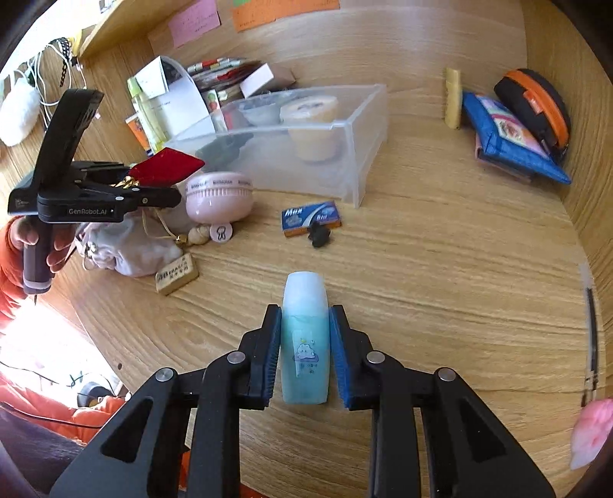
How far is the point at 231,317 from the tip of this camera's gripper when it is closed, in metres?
0.056

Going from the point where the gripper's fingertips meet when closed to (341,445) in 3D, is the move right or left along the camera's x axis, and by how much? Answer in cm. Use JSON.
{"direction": "right", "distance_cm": 1.8}

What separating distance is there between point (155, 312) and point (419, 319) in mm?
200

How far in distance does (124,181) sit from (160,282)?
0.113 meters

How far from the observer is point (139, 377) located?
0.426ft

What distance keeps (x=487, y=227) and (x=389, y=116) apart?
0.292m

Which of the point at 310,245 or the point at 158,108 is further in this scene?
the point at 158,108

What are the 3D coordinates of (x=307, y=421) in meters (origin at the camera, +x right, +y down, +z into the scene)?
(0.002, 0.088, 0.102)

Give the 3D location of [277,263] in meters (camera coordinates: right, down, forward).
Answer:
(-0.020, 0.007, 0.178)

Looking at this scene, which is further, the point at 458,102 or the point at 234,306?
the point at 458,102

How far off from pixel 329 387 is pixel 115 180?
0.900 feet

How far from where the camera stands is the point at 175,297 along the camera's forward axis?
0.176 meters

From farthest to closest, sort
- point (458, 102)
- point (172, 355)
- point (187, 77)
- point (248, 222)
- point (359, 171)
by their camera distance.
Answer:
point (187, 77) → point (458, 102) → point (248, 222) → point (359, 171) → point (172, 355)

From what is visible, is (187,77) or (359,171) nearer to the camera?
(359,171)

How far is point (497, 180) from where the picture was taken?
0.191m

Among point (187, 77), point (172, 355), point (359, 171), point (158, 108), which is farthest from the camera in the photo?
point (158, 108)

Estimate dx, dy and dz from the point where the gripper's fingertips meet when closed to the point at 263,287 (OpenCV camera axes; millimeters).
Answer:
(-29, -13, 37)

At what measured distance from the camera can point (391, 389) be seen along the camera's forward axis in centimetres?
6.0

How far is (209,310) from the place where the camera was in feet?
0.528

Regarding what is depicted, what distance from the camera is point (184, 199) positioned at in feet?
0.677

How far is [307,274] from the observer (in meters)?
0.132

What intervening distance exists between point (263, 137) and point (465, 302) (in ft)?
0.663

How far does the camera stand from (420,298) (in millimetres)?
135

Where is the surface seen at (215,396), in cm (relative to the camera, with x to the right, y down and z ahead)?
(-2.6, 4.2, 5.7)

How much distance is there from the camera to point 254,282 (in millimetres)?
170

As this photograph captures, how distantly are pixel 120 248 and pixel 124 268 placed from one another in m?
0.027

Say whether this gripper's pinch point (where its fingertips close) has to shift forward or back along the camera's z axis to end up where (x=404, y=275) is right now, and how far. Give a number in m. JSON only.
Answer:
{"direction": "forward", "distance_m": 0.019}
